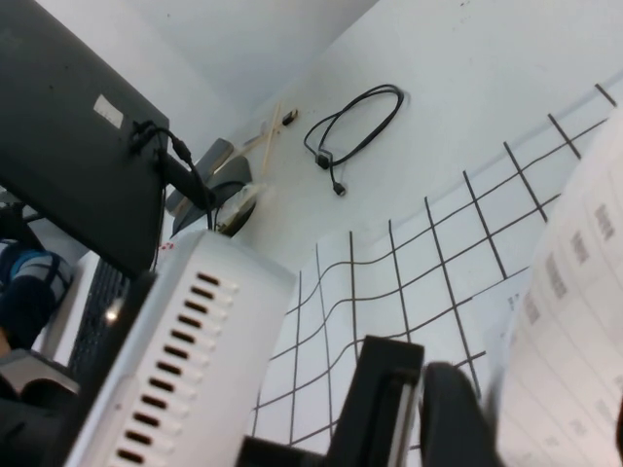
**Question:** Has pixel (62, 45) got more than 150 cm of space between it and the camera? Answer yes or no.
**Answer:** No

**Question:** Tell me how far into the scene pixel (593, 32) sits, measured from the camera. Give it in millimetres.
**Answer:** Maybe 523 mm.

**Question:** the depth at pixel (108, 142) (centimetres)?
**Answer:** Approximately 71.7 cm.

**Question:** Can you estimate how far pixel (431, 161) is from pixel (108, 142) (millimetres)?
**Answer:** 392 mm or so.

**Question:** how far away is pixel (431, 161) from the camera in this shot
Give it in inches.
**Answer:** 22.4 in from the camera.

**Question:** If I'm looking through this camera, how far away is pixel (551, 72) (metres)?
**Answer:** The camera is 0.528 m from pixel (551, 72).

